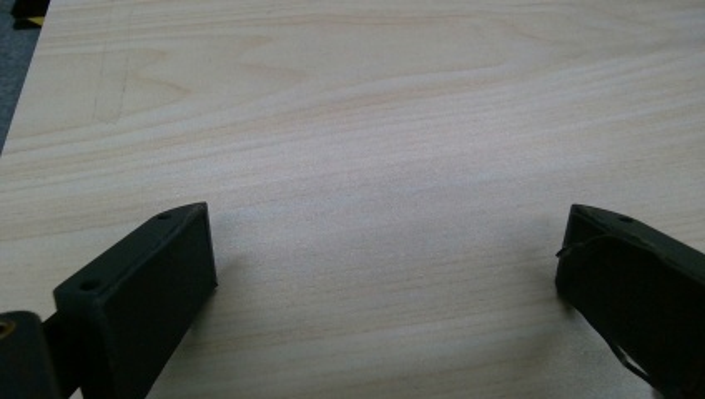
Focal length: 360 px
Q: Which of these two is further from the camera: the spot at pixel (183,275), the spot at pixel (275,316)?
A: spot at pixel (275,316)
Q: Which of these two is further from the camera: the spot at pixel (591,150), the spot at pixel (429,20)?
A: spot at pixel (429,20)
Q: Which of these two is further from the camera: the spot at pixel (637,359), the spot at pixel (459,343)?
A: spot at pixel (459,343)
